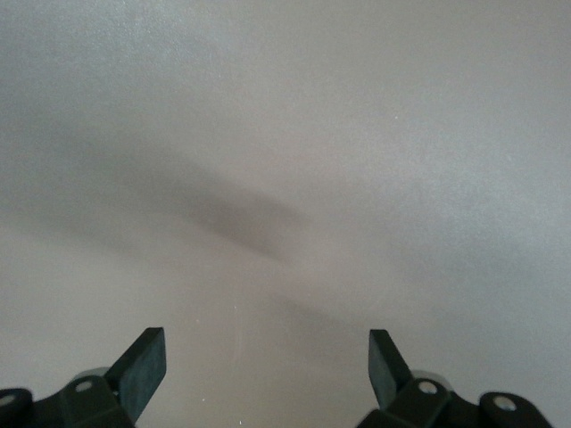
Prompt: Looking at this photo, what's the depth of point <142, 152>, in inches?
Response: 8.5

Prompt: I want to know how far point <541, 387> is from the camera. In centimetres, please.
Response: 26.7

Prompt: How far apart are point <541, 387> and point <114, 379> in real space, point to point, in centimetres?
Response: 30.7

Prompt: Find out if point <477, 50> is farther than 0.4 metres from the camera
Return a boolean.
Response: false

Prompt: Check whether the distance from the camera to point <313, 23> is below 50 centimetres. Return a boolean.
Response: true

